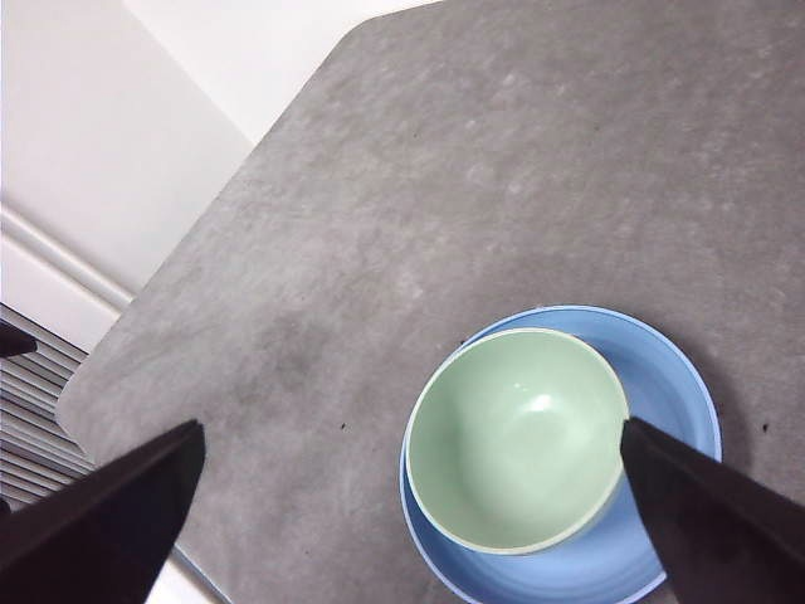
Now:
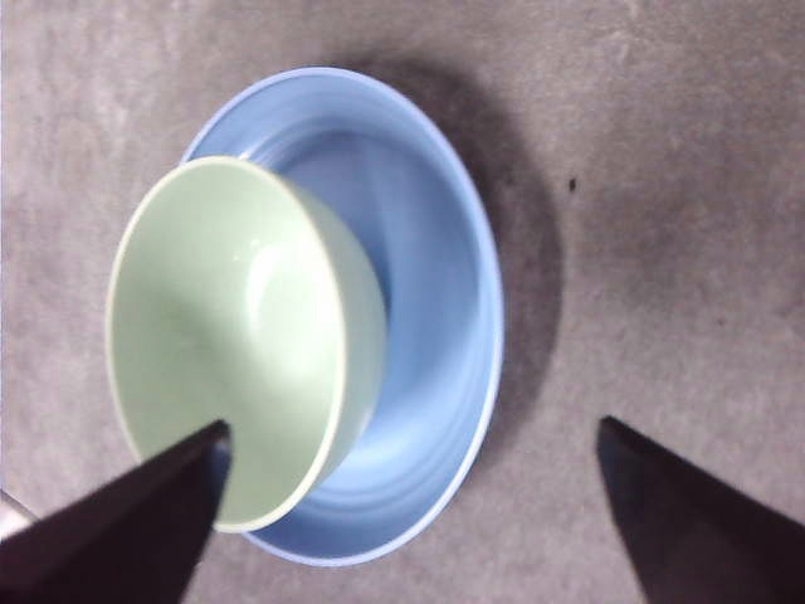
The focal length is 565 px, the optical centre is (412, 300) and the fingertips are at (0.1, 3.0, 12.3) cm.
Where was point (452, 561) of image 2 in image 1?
out of view
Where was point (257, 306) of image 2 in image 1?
[511, 426]
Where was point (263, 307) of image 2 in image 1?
[516, 428]
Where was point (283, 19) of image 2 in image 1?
[570, 280]
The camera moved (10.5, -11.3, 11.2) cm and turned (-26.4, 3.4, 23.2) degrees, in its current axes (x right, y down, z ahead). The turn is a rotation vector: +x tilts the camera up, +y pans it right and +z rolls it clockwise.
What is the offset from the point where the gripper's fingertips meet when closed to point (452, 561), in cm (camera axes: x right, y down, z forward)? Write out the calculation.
In image 1: out of view, so can't triangulate
Depth by eye ≈ 22.6 cm
Right of the camera = (x − centre x) × depth / focal length = (452 − 412) × 22.6 / 565 = 1.6 cm
Down from the camera = (y − centre y) × depth / focal length = (561 − 300) × 22.6 / 565 = 10.4 cm
Offset = (right, down, depth) − fingertips = (1.6, 10.4, 22.6) − (0.1, 3.0, 12.3) = (1.5, 7.4, 10.3) cm
Between the fingers? no
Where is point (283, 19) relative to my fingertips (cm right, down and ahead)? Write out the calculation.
In image 1: (570, 280)
Lens distortion: small
With the camera's turn undone = (570, 280) rotated by (26.4, -3.4, -23.2) degrees = (476, -63)
Disparity in x = 476 − 283 = 193 px
Pixels from centre = 476 − 412 = 64 px
Depth = (focal length × move right − pixels from centre × move ahead) / disparity = (565 × 10.5 − 64 × 11.2) / 193 = (5932.5 − 716.8) / 193 = 5215.7 / 193 = 27.0 cm
Right of the camera = (x − centre x) × depth / focal length = (283 − 412) × 27.0 / 565 = -6.2 cm
Down from the camera = (y − centre y) × depth / focal length = (19 − 300) × 27.0 / 565 = -13.4 cm
Offset = (right, down, depth) − fingertips = (-6.2, -13.4, 27.0) − (0.1, 3.0, 12.3) = (-6.3, -16.4, 14.7) cm
Between the fingers? no
